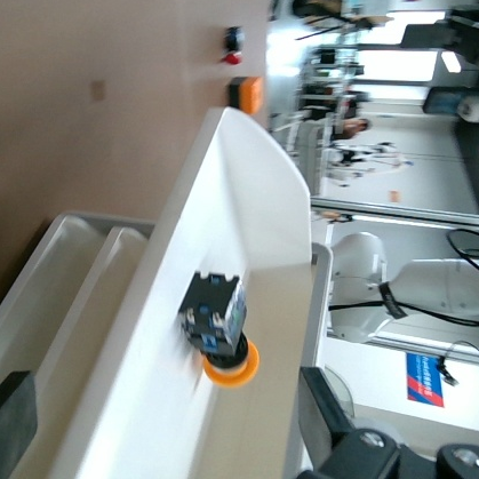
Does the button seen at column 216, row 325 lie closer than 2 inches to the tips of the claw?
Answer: Nope.
